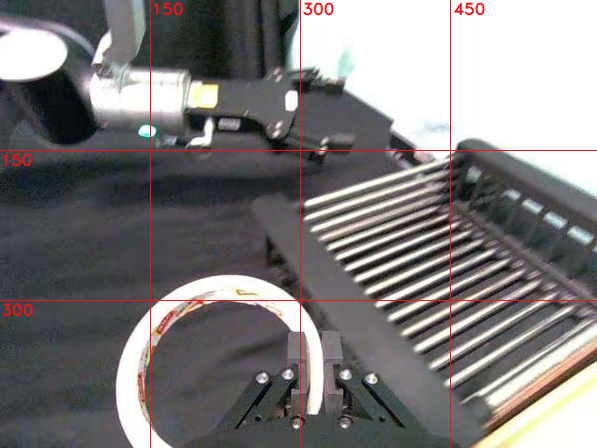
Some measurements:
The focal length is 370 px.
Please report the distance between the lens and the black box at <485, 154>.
373 millimetres
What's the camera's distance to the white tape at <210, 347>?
287 millimetres
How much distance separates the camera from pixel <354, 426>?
115 millimetres
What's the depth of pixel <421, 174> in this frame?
383 millimetres
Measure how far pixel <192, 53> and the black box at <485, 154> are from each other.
882 millimetres
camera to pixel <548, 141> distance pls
418 millimetres
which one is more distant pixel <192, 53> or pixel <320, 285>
Pixel <192, 53>
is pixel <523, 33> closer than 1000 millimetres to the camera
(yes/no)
Yes
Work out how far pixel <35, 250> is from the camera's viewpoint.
373 millimetres
